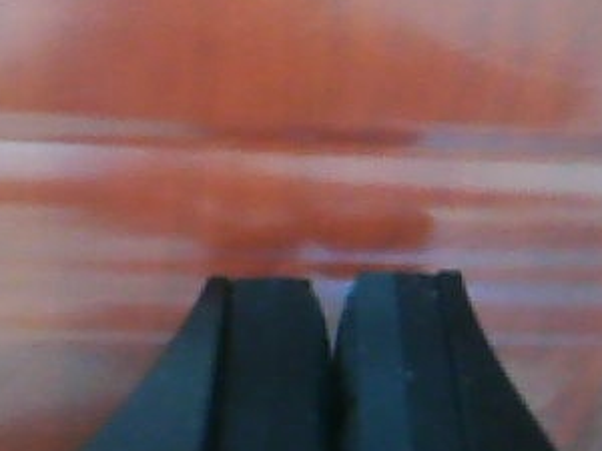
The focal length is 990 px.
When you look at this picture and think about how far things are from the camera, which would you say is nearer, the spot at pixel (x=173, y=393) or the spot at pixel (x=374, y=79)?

spot at pixel (x=173, y=393)

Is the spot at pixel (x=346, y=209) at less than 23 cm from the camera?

Yep

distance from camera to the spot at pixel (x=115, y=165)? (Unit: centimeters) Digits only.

12.3

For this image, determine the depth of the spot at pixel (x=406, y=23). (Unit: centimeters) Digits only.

11.9

